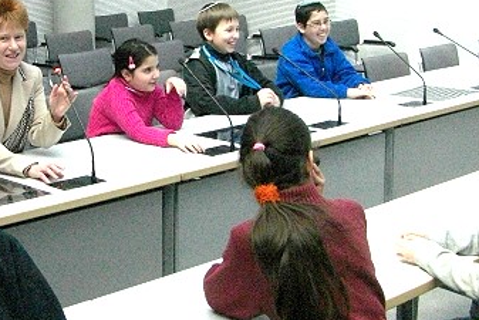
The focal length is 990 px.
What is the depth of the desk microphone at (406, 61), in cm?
503.3
